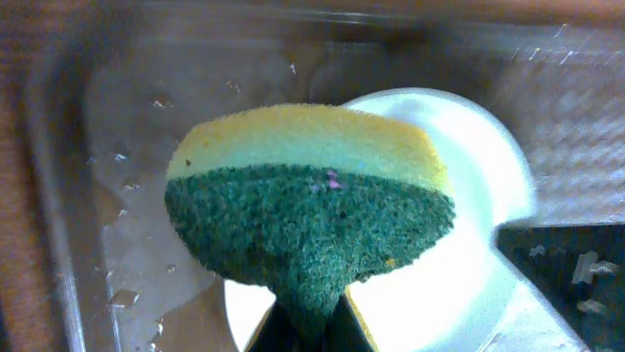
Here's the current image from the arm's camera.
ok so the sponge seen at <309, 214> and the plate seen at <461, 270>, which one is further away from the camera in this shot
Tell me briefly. Farther: the plate
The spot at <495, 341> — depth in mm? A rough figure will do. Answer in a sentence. That's 252 millimetres.
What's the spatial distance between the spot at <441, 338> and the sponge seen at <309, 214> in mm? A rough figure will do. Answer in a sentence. It comes to 215 millimetres.
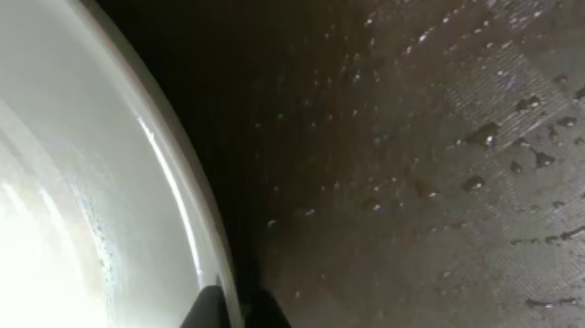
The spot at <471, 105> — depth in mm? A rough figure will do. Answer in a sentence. That's 82 millimetres.
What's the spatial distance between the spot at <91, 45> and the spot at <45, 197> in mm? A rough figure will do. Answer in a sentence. It comes to 36 millimetres.
